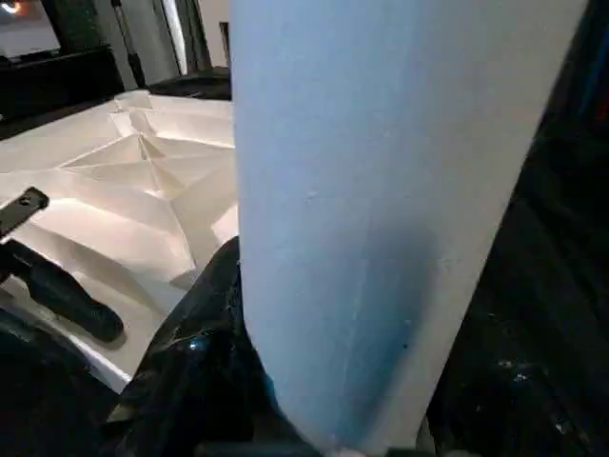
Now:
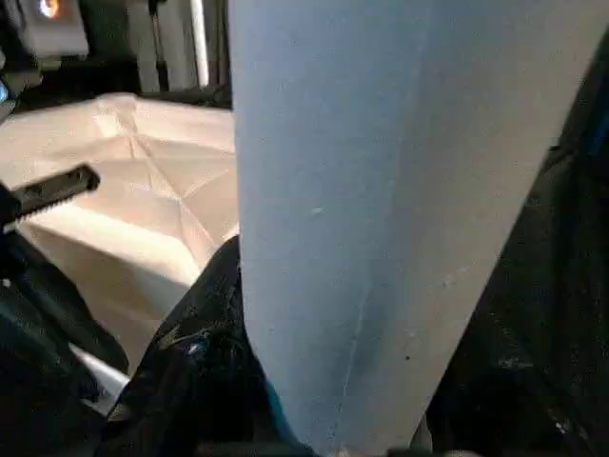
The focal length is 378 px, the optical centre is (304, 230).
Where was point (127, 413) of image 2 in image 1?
on the gripper
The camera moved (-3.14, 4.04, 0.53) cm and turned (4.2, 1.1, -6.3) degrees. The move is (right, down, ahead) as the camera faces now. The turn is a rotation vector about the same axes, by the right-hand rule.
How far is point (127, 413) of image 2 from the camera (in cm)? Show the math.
Match in image 1: it moves with the camera, so can't triangulate
Depth by eye ≈ 5.3 cm
